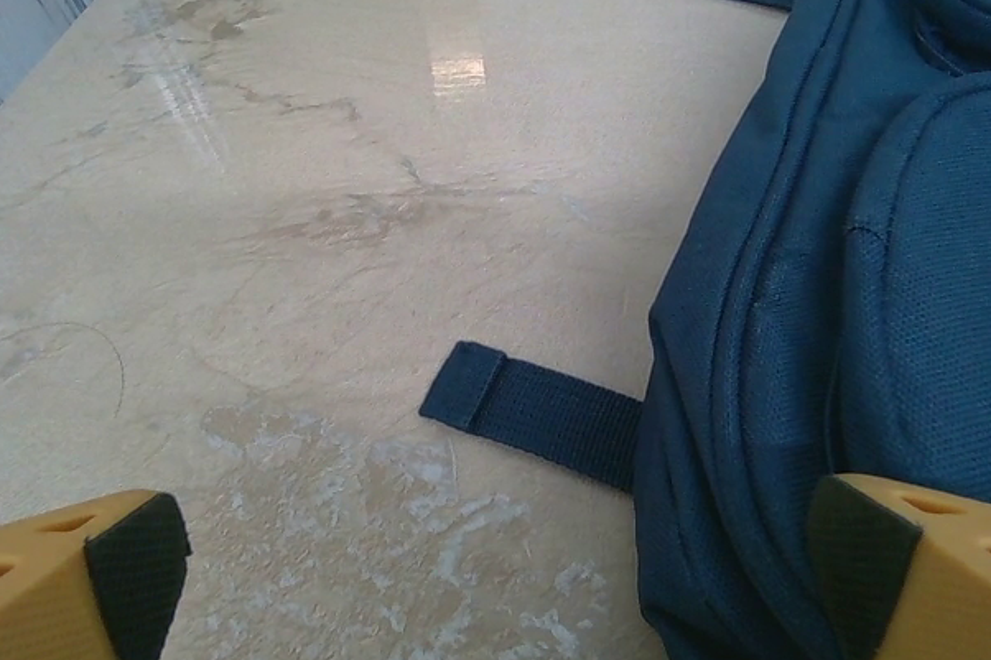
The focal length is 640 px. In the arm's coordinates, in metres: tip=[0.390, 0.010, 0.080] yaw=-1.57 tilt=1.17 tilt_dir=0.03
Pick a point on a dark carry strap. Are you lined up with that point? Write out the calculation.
Dark carry strap: at (535, 410)
Where the gripper would land if lowered straight down: (508, 617)
Gap right in the image ≈ 0.008 m
Gap up in the image ≈ 0.051 m
Image right, in the arm's axes = (cos(yaw), sin(yaw)) = (cos(-1.57), sin(-1.57)) = (0.001, -1.000)
Image up, in the arm's axes = (-sin(yaw), cos(yaw)) = (1.000, 0.001)
Move = gap right × image right + gap up × image up = 0.008 × (0.001, -1.000) + 0.051 × (1.000, 0.001) = (0.051, -0.008) m
New position = tip + move = (0.390, 0.010) + (0.051, -0.008) = (0.441, 0.002) m
Length of the move = √(0.051² + (-0.008)²) = 0.052 m
Lined up (within 0.02 m)? 0.052 ≥ 0.02, so no
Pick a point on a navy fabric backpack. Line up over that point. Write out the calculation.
Navy fabric backpack: at (832, 311)
Where the gripper would land if lowered straight down: (508, 617)
Gap right in the image ≈ 0.062 m
Gap up in the image ≈ 0.038 m
Image right, in the arm's axes = (cos(yaw), sin(yaw)) = (cos(-1.57), sin(-1.57)) = (0.001, -1.000)
Image up, in the arm's axes = (-sin(yaw), cos(yaw)) = (1.000, 0.001)
Move = gap right × image right + gap up × image up = 0.062 × (0.001, -1.000) + 0.038 × (1.000, 0.001) = (0.038, -0.062) m
New position = tip + move = (0.390, 0.010) + (0.038, -0.062) = (0.428, -0.052) m
Length of the move = √(0.038² + (-0.062)²) = 0.073 m
Lined up already (within 0.02 m)? 0.073 ≥ 0.02, so no
